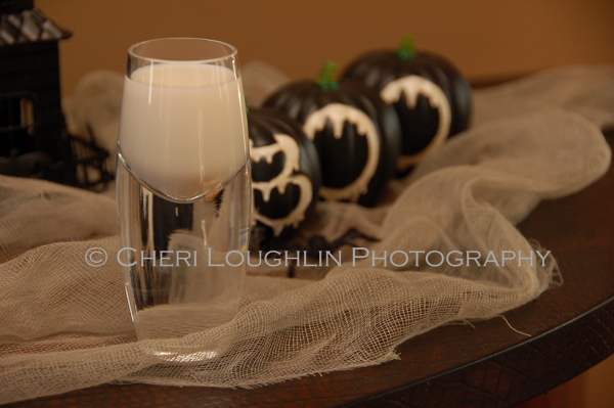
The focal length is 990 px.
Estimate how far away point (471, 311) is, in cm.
34.4
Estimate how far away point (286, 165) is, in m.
0.401
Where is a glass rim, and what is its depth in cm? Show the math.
Position in the image: (191, 39)
Edges: (128, 49), (236, 50)
Size in the image = √((236 - 128)² + (50 - 49)²) = 108 px
Real size ≈ 3.5 cm
Depth = focal length · real size / size in the image = 990 · 3.5 / 108 = 32.1 cm
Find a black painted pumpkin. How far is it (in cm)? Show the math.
Position in the image: (345, 134)
Edges: (310, 81), (381, 190)
Size in the image = √((381 - 310)² + (190 - 81)²) = 130 px
Real size ≈ 5.8 cm
Depth = focal length · real size / size in the image = 990 · 5.8 / 130 = 44.2 cm
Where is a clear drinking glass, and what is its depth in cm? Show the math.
Position in the image: (182, 185)
Edges: (182, 334), (184, 38)
Size in the image = √((184 - 182)² + (334 - 38)²) = 296 px
Real size ≈ 9.7 cm
Depth = focal length · real size / size in the image = 990 · 9.7 / 296 = 32.4 cm
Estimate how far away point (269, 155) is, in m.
0.398
